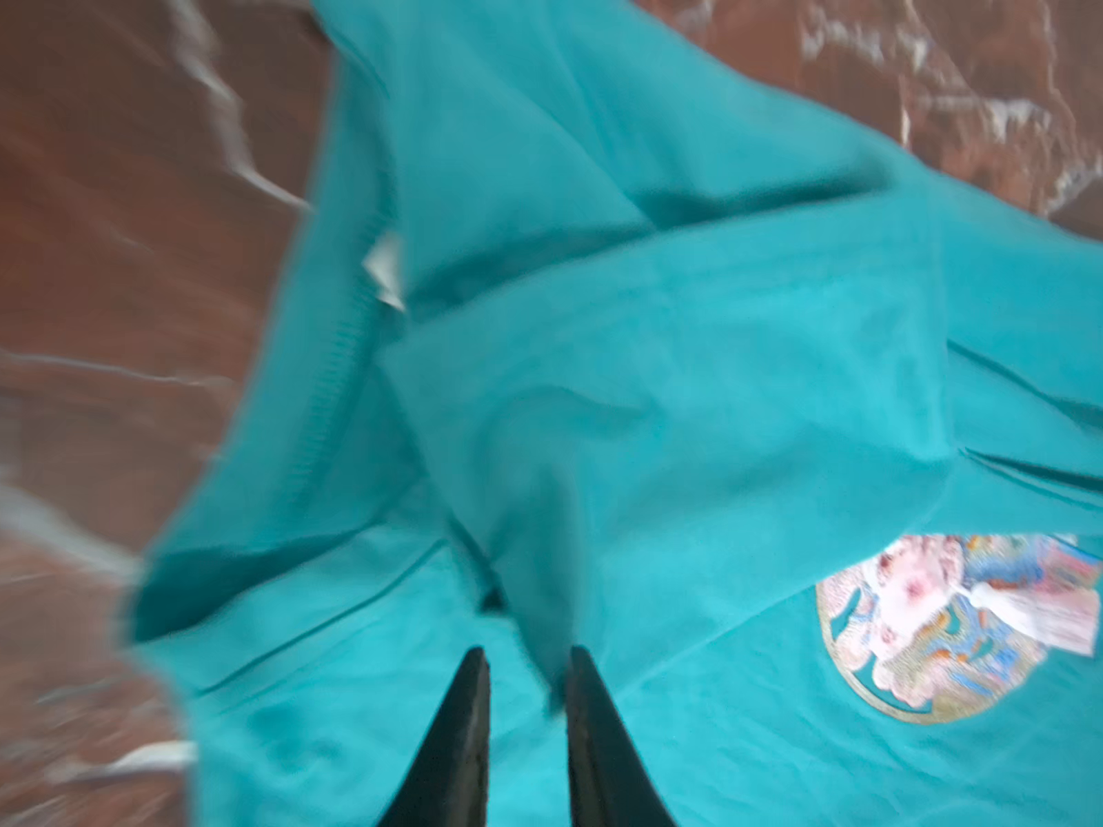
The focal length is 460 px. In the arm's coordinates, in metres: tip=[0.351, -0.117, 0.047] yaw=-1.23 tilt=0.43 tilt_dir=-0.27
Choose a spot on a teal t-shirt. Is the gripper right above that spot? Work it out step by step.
Teal t-shirt: pixel (738, 354)
Where the gripper would land: (492, 600)
Offset right in the image ≈ 0.070 m
Offset up in the image ≈ 0.062 m
Image right, in the arm's axes = (cos(yaw), sin(yaw)) = (cos(-1.23), sin(-1.23)) = (0.334, -0.942)
Image up, in the arm's axes = (-sin(yaw), cos(yaw)) = (0.942, 0.334)
Move = offset right × image right + offset up × image up = 0.070 × (0.334, -0.942) + 0.062 × (0.942, 0.334) = (0.082, -0.045) m
New position = tip + move = (0.351, -0.117) + (0.082, -0.045) = (0.433, -0.162) m
Length of the move = √(0.082² + (-0.045)²) = 0.094 m
Lined up (within 0.02 m)? 0.094 ≥ 0.02, so no
